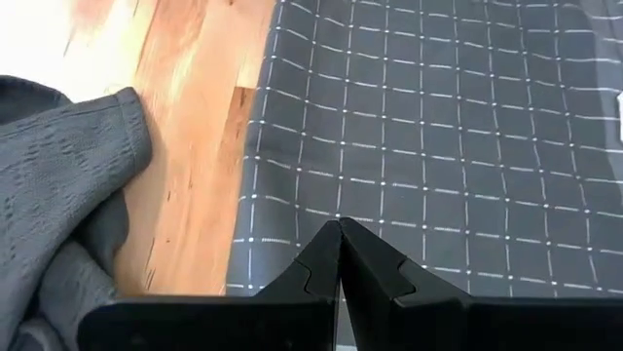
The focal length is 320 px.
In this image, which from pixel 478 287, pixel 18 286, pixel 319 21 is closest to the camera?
pixel 18 286

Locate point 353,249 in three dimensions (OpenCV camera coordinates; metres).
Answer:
(0.010, 0.018, 0.083)

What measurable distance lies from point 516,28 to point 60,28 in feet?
1.453

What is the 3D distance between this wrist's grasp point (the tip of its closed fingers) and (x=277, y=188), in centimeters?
14.6

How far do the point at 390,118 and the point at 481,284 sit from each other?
0.154m

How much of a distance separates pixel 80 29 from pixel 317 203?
269 millimetres

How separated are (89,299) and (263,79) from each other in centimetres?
21.2

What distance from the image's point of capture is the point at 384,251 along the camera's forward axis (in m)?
0.079

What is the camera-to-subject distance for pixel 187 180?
0.251 meters

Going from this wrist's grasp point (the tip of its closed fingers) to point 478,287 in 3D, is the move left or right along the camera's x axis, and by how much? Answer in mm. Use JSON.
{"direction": "right", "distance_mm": 118}

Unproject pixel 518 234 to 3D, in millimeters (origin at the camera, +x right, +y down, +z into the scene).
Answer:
(169, 46, 258)

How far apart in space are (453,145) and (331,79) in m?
0.124

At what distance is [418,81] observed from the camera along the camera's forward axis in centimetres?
29.5

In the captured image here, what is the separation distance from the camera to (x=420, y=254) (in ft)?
0.811

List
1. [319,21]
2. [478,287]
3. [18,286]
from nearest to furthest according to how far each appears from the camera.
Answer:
[18,286] → [478,287] → [319,21]

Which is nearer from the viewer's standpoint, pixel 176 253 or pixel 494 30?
pixel 176 253

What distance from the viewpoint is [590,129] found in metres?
0.294

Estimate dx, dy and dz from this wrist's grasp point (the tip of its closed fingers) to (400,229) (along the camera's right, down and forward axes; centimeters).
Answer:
(5.9, 2.2, 14.2)

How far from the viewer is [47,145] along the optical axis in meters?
0.231

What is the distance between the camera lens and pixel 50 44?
0.913 ft

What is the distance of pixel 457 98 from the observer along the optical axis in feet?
0.960

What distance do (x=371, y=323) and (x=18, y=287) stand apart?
0.771ft

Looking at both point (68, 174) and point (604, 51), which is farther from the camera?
point (604, 51)

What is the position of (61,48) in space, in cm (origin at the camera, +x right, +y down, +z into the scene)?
(-22.5, -11.6, 27.8)

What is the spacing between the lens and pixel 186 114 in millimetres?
268

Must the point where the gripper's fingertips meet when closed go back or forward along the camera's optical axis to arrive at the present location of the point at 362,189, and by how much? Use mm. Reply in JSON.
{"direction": "forward", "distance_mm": 150}

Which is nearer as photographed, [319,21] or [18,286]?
[18,286]
